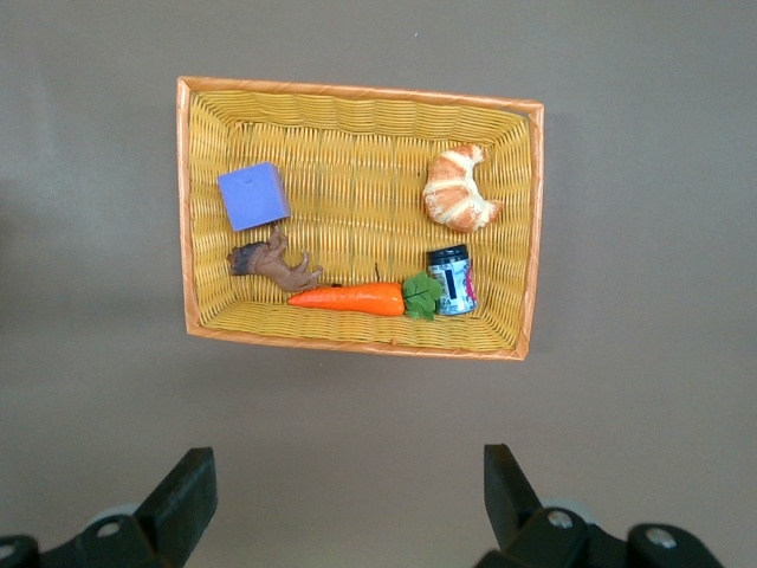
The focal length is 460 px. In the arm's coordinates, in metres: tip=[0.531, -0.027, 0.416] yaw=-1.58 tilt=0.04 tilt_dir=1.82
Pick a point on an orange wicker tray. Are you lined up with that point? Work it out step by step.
Orange wicker tray: at (356, 94)
Going straight down, the gripper lands at: (381, 295)
Offset right in the image ≈ -0.022 m
Offset up in the image ≈ 0.220 m
Image right, in the arm's axes = (cos(yaw), sin(yaw)) = (cos(-1.58), sin(-1.58)) = (-0.009, -1.000)
Image up, in the arm's axes = (-sin(yaw), cos(yaw)) = (1.000, -0.009)
Move = offset right * image right + offset up * image up = -0.022 * (-0.009, -1.000) + 0.220 * (1.000, -0.009) = (0.220, 0.020) m
New position = tip + move = (0.531, -0.027) + (0.220, 0.020) = (0.751, -0.007) m
Distance to move = sqrt(0.220^2 + 0.020^2) = 0.221 m
Lined up (within 0.02 m)? 0.221 >= 0.02, so no
